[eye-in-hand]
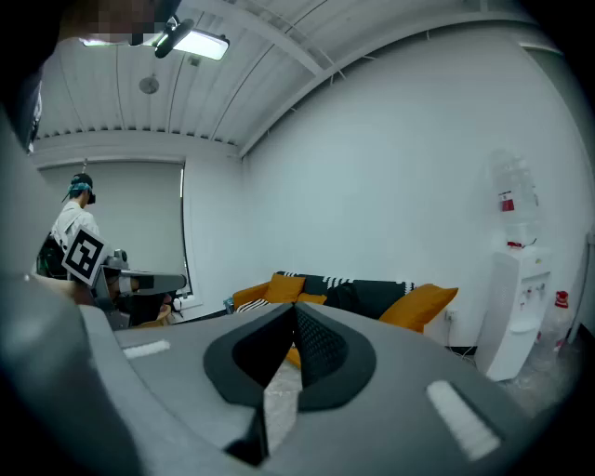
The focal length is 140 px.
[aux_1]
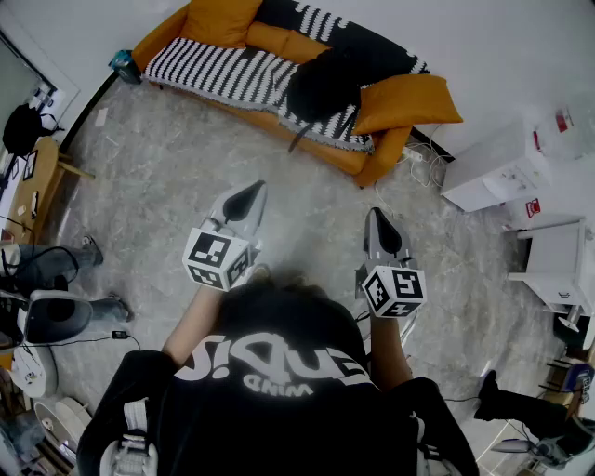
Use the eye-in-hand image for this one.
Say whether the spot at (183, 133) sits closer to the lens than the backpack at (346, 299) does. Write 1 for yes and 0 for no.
0
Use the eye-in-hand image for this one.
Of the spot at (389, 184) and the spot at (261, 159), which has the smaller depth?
The spot at (389, 184).
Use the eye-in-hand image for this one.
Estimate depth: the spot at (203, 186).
About 208 cm.
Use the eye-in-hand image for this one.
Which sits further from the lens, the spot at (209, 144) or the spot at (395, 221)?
The spot at (209, 144).
